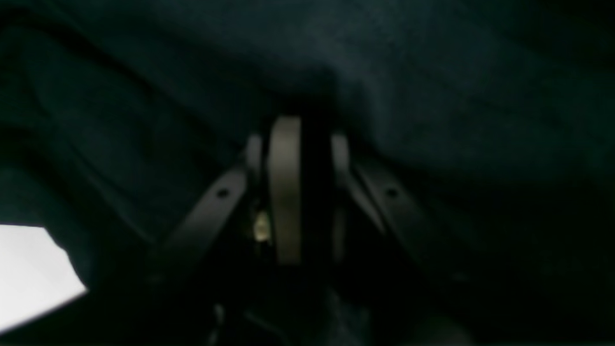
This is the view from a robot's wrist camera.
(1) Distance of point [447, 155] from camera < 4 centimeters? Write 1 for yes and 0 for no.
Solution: 0
